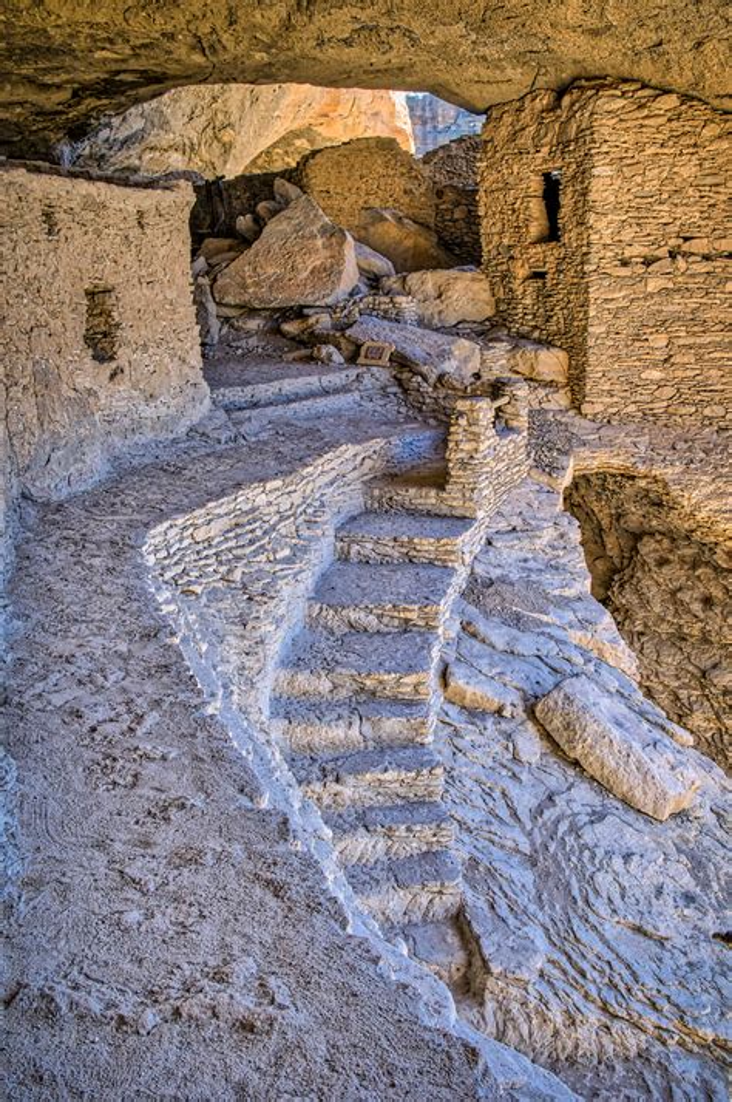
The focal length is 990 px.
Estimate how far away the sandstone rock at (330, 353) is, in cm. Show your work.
Edge pixels: (312, 356), (343, 357)
Real size: about 33.3 cm
Size in pixels = sqrt((343 - 312)^2 + (357 - 356)^2) = 31 px
Distance from the camera = focal length * real size / size in pixels = 990 * 33.3 / 31 = 1063.5 cm
